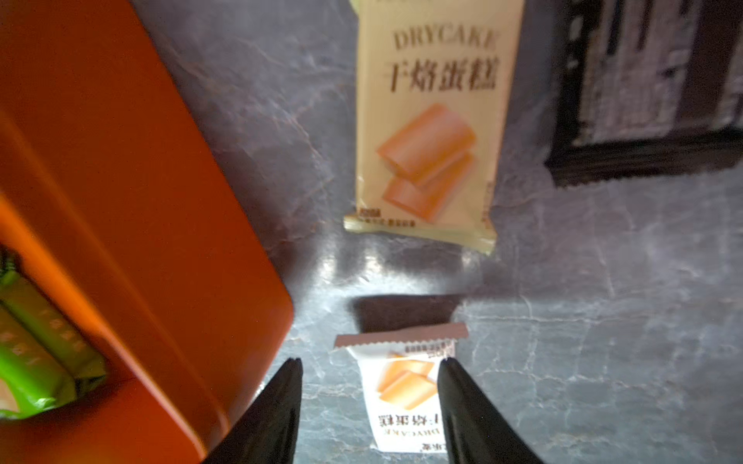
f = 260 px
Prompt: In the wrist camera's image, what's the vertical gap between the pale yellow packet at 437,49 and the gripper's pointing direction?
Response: The tool-frame vertical offset from the gripper line to the pale yellow packet at 437,49 comes out to 9.7 cm up.

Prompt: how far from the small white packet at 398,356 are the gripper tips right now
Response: Right now, the small white packet at 398,356 is 2.0 cm from the gripper tips.

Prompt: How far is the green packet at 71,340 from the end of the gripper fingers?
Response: The distance from the fingertips to the green packet at 71,340 is 17.9 cm.

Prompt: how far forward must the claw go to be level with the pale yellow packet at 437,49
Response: Along the tool axis, the pale yellow packet at 437,49 sits beyond the tool tip by 2.1 cm.

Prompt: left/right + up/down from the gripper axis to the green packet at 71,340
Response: In the gripper's own frame, pointing the fingers straight at the green packet at 71,340 calls for a shift of 17.1 cm left and 3.3 cm down.

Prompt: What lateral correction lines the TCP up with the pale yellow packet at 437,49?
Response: Centering the tool tip on the pale yellow packet at 437,49 calls for a sideways translation of 1.8 cm right.

